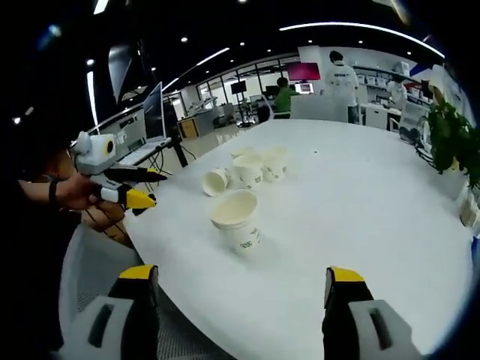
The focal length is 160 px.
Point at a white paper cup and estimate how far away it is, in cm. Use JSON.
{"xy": [230, 217], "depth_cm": 21.1}
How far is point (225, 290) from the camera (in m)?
0.21
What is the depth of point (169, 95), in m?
4.79
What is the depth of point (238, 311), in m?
0.18
